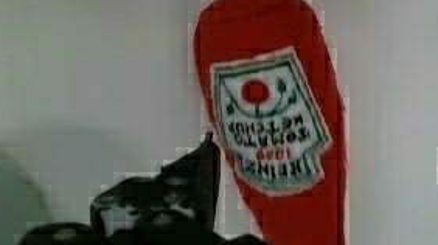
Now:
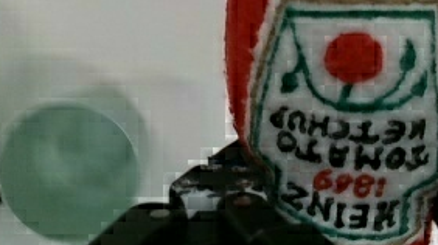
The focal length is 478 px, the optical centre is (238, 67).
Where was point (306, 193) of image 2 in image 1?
moved
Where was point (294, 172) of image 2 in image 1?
moved
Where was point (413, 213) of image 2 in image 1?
moved
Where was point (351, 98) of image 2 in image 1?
moved
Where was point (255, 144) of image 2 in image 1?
moved
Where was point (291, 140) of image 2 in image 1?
moved
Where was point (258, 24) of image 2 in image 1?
moved
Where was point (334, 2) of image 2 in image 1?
moved
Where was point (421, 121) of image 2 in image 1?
moved
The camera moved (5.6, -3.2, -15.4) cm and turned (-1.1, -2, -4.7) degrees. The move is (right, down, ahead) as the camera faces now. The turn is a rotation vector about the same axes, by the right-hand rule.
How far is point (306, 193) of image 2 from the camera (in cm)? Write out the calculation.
Match in image 1: it moved, so can't triangulate
Depth ≈ 17.9 cm
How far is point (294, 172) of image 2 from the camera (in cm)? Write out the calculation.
Match in image 1: it moved, so can't triangulate
Depth ≈ 17.9 cm
